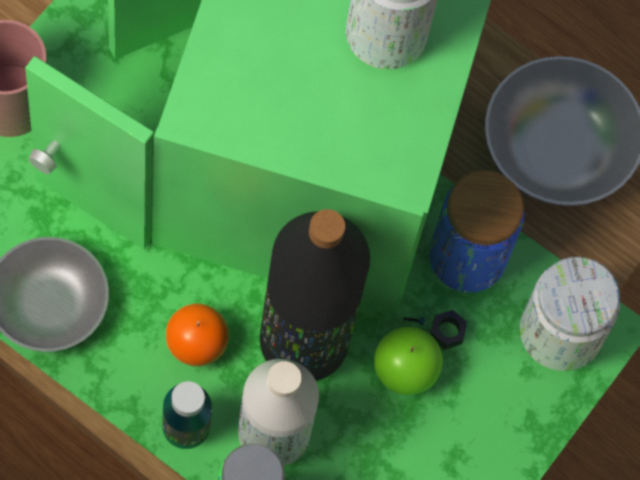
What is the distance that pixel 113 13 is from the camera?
95.05 inches

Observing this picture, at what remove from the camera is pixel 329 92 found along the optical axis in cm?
221.9

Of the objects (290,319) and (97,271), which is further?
(97,271)

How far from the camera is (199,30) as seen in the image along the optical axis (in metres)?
2.23

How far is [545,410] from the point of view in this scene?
2413 mm

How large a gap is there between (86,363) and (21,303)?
0.09 metres

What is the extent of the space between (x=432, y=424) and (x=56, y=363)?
14.49 inches

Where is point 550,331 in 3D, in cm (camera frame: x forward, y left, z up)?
(234.2, -21.8, -8.6)

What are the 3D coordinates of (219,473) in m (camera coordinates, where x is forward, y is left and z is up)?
(2.261, 0.092, -0.213)

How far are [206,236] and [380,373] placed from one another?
21.2cm

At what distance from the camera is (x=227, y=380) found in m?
2.40

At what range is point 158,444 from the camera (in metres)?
2.37

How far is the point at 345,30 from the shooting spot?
88.27 inches

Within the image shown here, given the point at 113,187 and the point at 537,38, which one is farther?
the point at 537,38

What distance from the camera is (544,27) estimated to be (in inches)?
128.58

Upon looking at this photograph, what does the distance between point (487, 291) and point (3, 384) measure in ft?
2.69

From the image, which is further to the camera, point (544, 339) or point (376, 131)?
point (544, 339)
